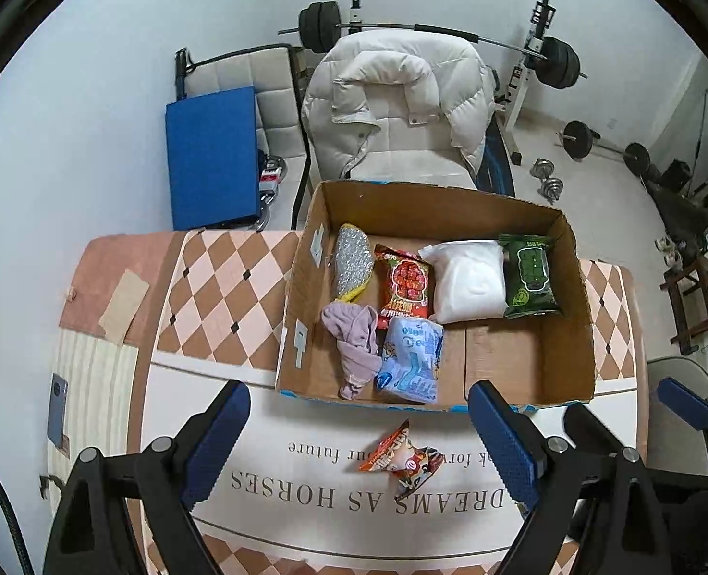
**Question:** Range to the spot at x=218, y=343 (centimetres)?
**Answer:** 41 cm

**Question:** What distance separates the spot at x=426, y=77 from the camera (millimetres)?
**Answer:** 722 mm

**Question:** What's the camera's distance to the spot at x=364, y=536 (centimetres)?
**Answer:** 29 cm

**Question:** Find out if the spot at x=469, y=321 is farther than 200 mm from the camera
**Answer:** Yep

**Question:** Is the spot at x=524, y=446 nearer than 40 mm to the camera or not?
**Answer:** Nope

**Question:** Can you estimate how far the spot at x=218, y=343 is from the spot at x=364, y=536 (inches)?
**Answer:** 14 in

